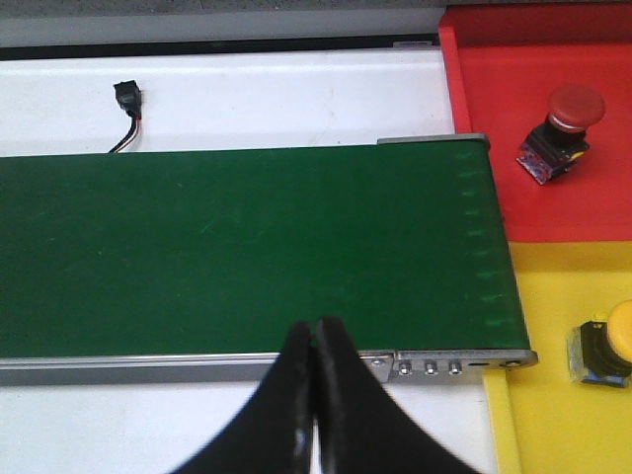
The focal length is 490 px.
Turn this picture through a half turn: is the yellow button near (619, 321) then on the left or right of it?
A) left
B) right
A)
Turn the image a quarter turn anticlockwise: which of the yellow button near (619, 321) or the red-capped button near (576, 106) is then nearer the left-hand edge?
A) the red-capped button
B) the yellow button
A)
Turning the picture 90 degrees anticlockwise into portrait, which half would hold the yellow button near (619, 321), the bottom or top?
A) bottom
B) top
B)
